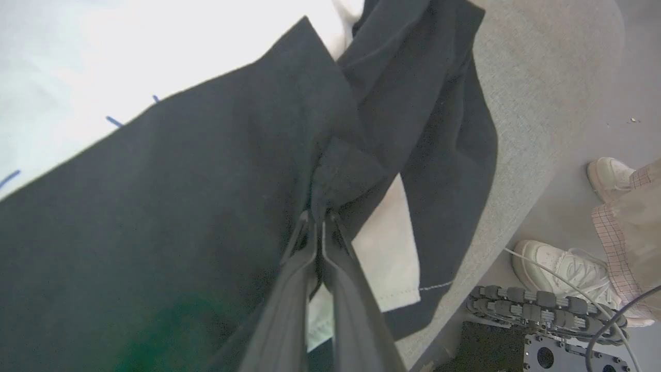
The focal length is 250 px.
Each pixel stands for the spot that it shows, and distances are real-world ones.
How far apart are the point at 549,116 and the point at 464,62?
7.5 centimetres

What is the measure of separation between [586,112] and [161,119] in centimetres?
27.8

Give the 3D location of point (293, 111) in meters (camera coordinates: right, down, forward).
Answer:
(-0.017, -0.033, 0.122)

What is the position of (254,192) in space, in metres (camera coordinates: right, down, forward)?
(-0.033, 0.005, 0.112)

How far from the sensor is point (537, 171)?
16.4 cm

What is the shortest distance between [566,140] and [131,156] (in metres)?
0.260

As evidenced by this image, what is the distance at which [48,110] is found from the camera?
0.343ft

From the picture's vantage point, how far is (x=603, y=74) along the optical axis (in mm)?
196

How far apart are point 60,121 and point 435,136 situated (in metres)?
0.185

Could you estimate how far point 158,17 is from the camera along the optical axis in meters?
0.127

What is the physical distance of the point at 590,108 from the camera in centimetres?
18.2

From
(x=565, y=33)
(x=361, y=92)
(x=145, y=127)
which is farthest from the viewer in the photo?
(x=565, y=33)

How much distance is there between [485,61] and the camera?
171 mm

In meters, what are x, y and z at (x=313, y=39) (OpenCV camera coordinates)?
(-0.009, -0.076, 0.135)

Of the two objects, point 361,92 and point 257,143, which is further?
point 361,92

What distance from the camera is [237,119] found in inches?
4.51

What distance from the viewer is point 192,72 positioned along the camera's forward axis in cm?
11.9

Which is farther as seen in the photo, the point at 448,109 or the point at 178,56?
the point at 448,109

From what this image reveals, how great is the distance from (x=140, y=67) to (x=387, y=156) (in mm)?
129

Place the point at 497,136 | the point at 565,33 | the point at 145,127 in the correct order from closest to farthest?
the point at 145,127, the point at 497,136, the point at 565,33

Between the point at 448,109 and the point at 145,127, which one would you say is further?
the point at 448,109

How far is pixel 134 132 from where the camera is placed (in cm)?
10.6
